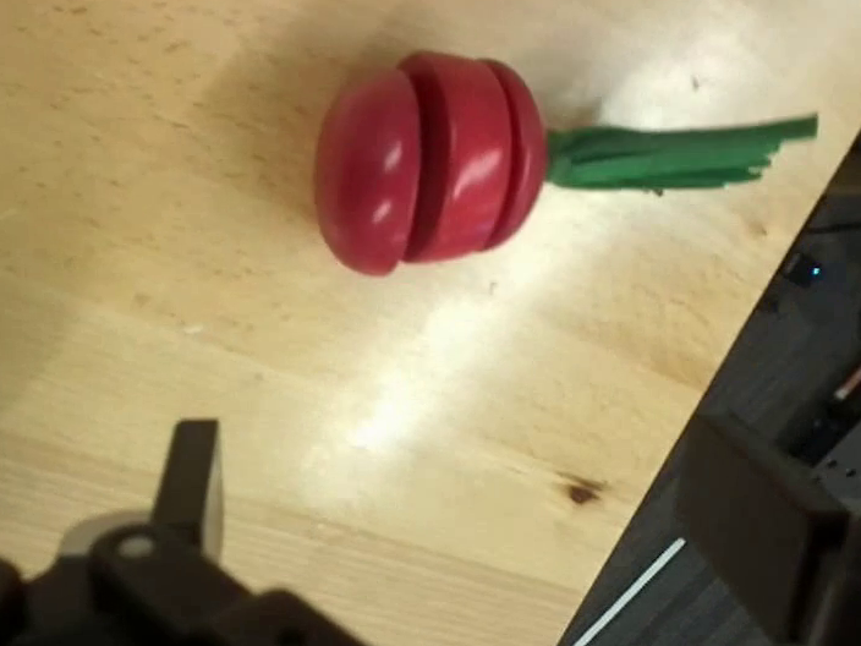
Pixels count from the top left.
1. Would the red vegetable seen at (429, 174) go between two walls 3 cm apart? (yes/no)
No
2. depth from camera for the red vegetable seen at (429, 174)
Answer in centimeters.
21.0 cm
